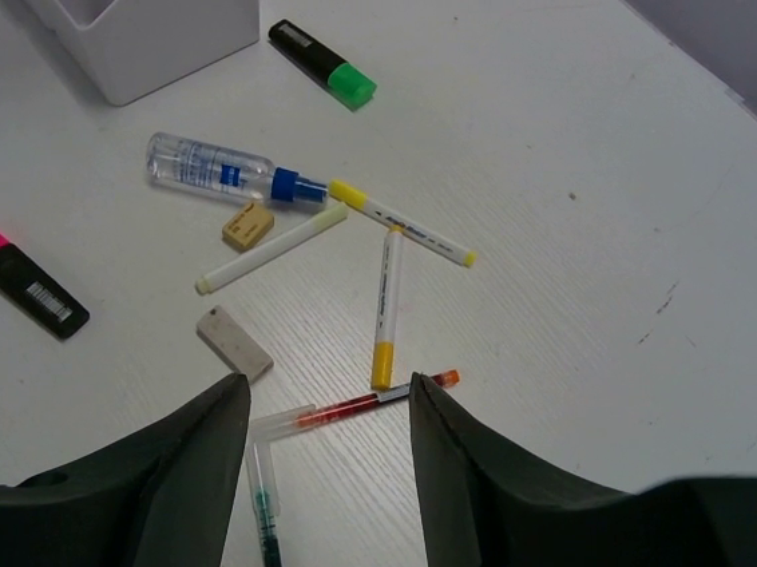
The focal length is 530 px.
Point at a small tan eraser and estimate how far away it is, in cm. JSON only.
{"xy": [250, 223], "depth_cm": 37.1}
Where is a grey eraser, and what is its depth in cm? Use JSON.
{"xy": [218, 328], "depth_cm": 34.3}
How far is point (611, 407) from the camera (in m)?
0.364
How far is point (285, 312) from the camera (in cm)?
36.3
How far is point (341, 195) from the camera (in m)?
0.396
